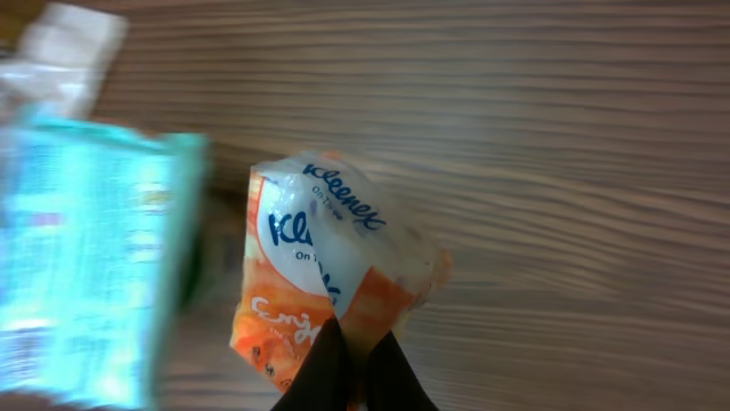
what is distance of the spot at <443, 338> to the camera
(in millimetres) 239 millimeters
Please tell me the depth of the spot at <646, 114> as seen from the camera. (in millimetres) 226 millimeters
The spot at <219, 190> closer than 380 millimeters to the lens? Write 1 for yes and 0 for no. 1
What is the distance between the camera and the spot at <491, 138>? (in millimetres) 235 millimeters
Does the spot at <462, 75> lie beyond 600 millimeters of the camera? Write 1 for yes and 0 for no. 0
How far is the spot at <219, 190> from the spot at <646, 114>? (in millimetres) 278 millimeters
